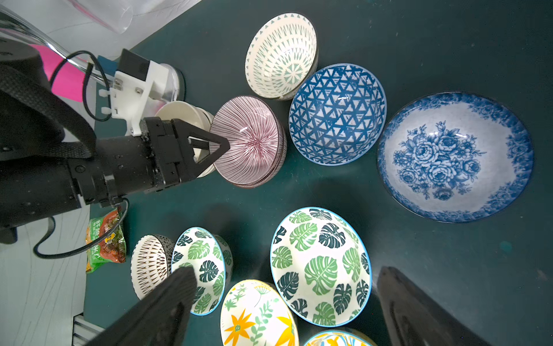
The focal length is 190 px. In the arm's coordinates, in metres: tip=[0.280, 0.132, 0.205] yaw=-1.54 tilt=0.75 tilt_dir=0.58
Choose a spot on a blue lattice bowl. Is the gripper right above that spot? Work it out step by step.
Blue lattice bowl: at (338, 113)
Where the gripper would land: (343, 234)
Offset right in the picture ≈ 0.003 m
Offset up in the picture ≈ 0.148 m
Picture right, in the arm's axes = (cos(yaw), sin(yaw)) = (cos(-1.54), sin(-1.54)) = (0.031, -1.000)
Picture up, in the arm's axes = (-sin(yaw), cos(yaw)) = (1.000, 0.031)
Move = offset right × picture right + offset up × picture up = 0.003 × (0.031, -1.000) + 0.148 × (1.000, 0.031) = (0.148, 0.002) m
Target = tip + move = (0.280, 0.132) + (0.148, 0.002) = (0.428, 0.134) m
Distance to move = √(0.148² + 0.002²) = 0.148 m
Lined up (within 0.02 m)? 0.148 ≥ 0.02, so no
